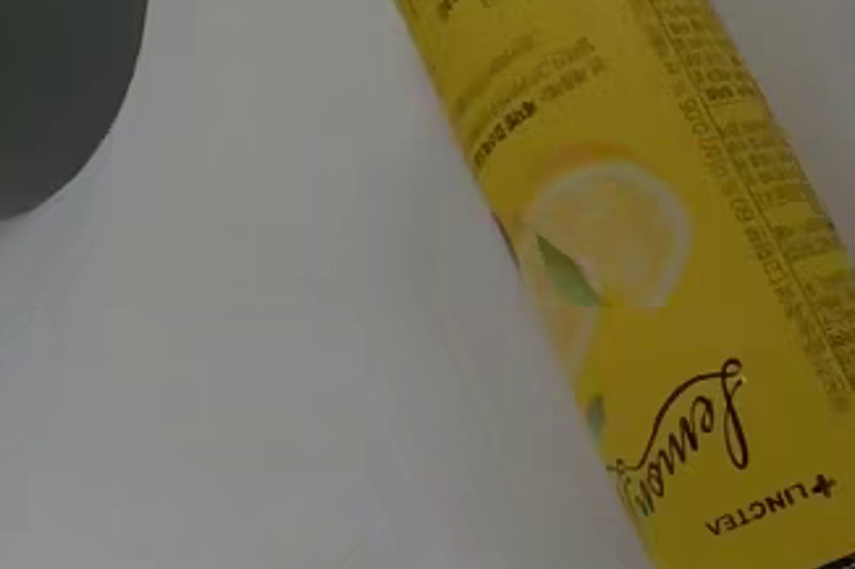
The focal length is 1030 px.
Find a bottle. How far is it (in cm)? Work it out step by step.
Position in the image: (719, 350)
Endpoints: (571, 379), (838, 239)
Apparent size = sqrt((838 - 571)^2 + (379 - 239)^2) = 301 px
Real size ≈ 5.9 cm
Depth = focal length * real size / apparent size = 1030 * 5.9 / 301 = 20.2 cm
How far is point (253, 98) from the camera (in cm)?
32.1
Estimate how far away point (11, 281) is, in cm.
37.1
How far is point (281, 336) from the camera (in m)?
0.31
